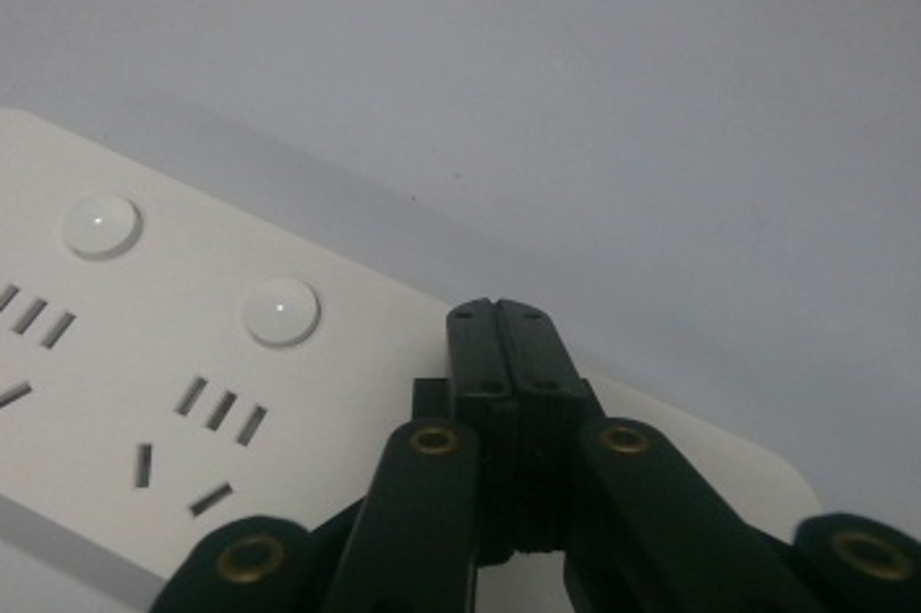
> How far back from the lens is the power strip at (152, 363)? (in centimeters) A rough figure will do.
Roughly 11 cm.
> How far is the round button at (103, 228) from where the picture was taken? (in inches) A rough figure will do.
Somewhere near 4 in.
